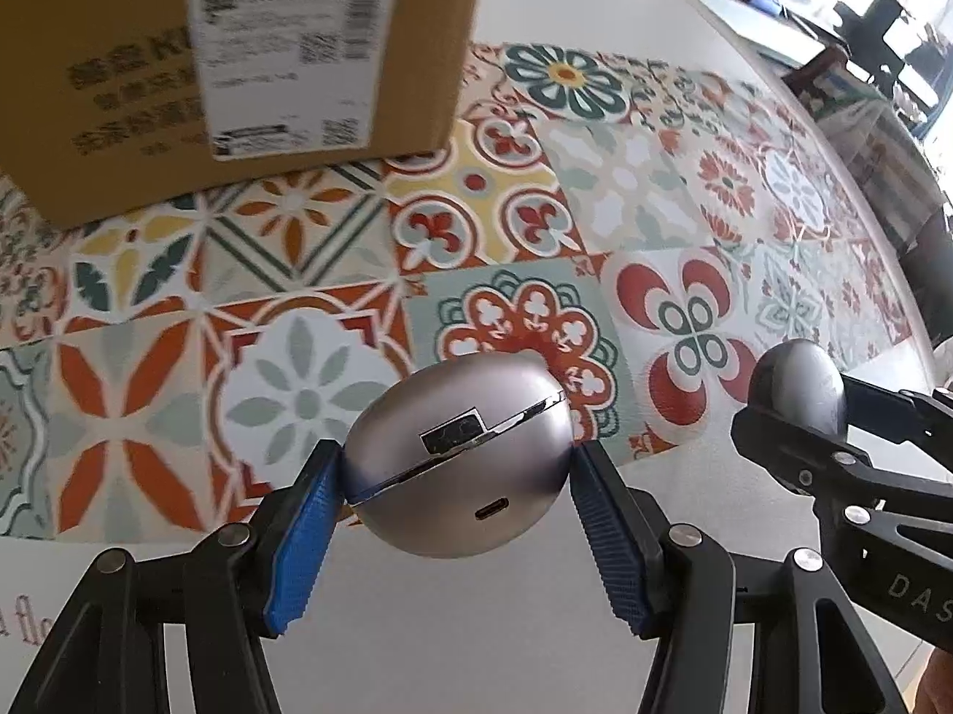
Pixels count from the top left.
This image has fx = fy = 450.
[request] Which way, left or right, should the silver earbud case at (459, 460) be dragged across the image to reach the cardboard box at (208, 30)?
[reply] left
[request] Toward the cardboard box at (208, 30), does the silver earbud case at (459, 460) need to move up or down in the image?
[reply] up
[request] If the fingers spread to 4 cm, is the silver earbud case at (459, 460) too wide for them?
[reply] yes
